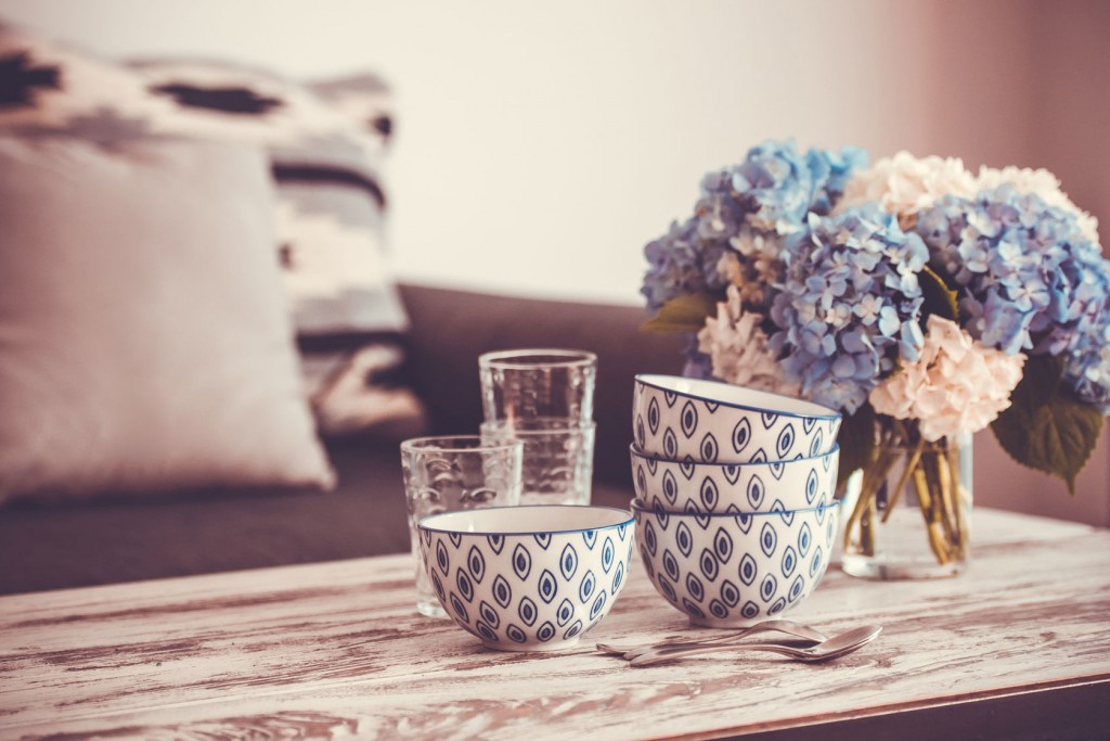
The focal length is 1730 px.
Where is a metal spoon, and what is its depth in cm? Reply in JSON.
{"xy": [794, 652], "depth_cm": 94.2}
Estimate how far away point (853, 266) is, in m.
1.058
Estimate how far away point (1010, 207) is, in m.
1.072
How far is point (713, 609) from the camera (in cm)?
99.6
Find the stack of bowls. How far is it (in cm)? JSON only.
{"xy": [732, 496], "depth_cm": 99.0}
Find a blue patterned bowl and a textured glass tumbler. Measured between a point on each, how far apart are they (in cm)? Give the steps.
Blue patterned bowl: at (528, 571), depth ≈ 93.5 cm
Textured glass tumbler: at (454, 488), depth ≈ 105.6 cm
Gap in the image plane ≈ 6.0 cm
Depth gap = 105.6 − 93.5 = 12.1 cm
Distance = √(gap in the image plane² + depth gap²) = √(6.0² + 12.1²) = 13.5 cm
